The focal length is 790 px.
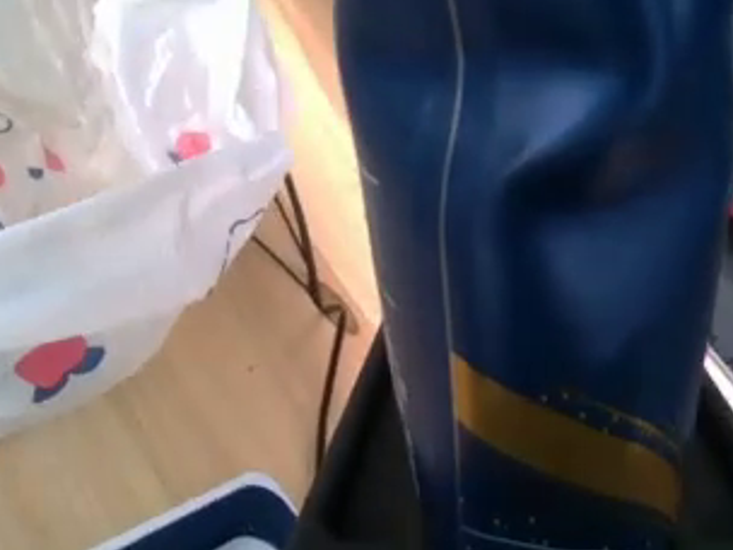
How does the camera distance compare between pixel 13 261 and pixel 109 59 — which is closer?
pixel 13 261

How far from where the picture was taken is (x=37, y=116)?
0.367 meters

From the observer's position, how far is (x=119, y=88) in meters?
0.350

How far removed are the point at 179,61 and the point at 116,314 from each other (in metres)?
0.158

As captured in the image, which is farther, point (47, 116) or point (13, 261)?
point (47, 116)

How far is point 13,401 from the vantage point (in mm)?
231

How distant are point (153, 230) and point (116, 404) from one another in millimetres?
114

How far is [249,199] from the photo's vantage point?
0.833 feet

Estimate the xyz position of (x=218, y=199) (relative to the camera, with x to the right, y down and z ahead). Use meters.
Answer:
(-0.042, -0.022, 0.238)

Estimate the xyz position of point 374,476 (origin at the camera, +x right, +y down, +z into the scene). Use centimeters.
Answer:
(0.1, 2.2, 8.5)

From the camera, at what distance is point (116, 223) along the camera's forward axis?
8.24 inches

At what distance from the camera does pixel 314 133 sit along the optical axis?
0.609 meters

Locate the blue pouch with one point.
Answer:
[541,213]

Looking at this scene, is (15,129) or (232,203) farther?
(15,129)

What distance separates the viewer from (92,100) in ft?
1.200

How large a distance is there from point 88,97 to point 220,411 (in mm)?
149

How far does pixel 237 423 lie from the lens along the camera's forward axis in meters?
0.362

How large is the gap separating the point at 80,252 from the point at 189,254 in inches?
1.42
